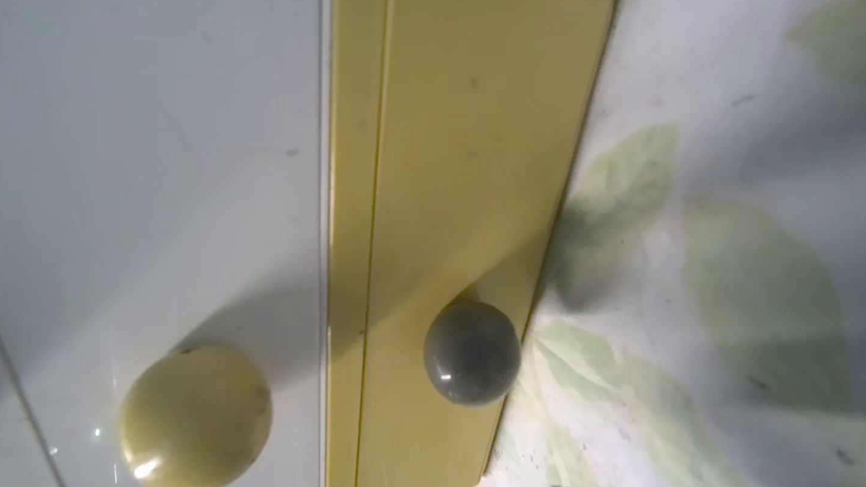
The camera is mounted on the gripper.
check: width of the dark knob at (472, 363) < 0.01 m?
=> No.
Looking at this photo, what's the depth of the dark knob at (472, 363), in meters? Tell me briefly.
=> From the lens, the dark knob at (472, 363) is about 0.114 m away.
